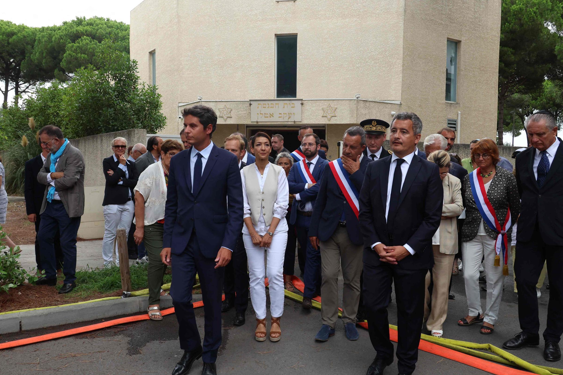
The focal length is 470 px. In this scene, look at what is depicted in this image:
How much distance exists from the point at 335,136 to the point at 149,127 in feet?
25.2

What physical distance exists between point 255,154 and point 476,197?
2.47 meters

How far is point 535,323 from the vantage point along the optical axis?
180 inches

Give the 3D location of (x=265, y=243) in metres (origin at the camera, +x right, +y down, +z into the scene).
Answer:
(-0.16, 0.58, 4.86)

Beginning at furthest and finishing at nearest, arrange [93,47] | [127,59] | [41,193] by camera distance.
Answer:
[93,47], [127,59], [41,193]

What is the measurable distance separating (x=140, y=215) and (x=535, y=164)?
421 cm

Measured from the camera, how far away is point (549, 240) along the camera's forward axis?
4.34 meters

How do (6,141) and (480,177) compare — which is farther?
(6,141)

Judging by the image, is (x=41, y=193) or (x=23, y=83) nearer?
(x=41, y=193)

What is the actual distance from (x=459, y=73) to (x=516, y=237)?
53.0ft

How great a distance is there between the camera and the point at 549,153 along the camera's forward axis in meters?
4.45

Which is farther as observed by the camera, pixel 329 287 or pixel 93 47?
pixel 93 47

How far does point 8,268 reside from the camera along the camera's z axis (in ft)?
18.3

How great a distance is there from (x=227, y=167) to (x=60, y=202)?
324 cm

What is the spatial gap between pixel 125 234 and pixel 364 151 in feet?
10.3

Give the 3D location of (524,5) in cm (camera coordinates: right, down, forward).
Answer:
(1290, -966, 2436)

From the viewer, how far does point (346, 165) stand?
15.9 ft

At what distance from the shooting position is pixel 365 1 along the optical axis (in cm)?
1724

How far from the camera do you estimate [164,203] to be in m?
5.43

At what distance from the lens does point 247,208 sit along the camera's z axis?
5023 millimetres

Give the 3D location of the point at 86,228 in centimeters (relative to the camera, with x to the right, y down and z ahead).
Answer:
(-434, 91, 1048)

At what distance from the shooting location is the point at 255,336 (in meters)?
4.84

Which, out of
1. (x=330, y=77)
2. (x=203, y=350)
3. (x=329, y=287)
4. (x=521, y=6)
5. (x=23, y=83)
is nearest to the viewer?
(x=203, y=350)
